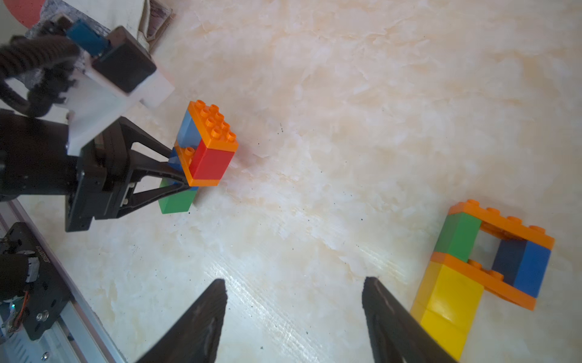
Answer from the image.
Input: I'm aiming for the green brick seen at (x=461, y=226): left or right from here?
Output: right
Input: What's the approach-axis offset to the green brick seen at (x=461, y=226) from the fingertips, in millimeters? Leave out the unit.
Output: 86
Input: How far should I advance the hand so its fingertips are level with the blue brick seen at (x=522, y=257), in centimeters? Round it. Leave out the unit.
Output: 6
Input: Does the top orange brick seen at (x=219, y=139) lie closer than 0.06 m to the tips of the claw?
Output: no
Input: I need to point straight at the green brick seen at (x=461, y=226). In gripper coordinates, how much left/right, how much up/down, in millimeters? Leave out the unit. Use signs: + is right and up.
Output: (154, -35)
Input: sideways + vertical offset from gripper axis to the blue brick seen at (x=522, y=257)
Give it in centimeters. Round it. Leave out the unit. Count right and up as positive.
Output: (19, -5)
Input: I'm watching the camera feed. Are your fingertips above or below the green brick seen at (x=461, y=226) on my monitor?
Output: below
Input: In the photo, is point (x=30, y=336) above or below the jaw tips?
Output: below
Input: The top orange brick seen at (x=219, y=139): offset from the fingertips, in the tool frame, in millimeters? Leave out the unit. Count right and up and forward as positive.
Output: (-72, 29, 126)
